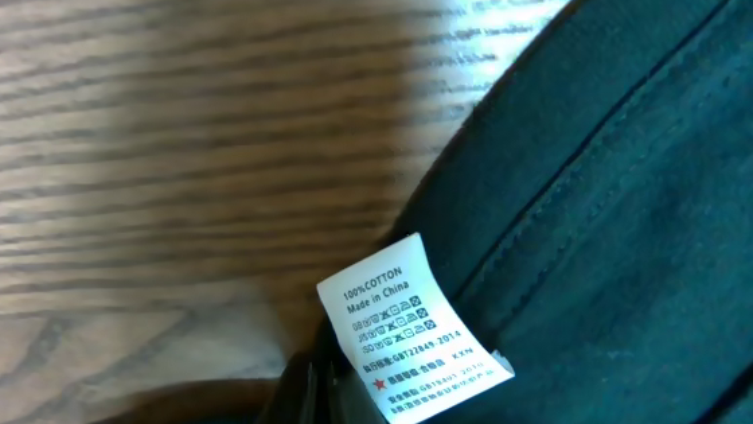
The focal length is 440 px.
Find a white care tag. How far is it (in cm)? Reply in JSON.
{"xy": [410, 333], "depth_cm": 8.5}
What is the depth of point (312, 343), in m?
0.096
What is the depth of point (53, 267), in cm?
9.5
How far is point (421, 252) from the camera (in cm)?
8.1
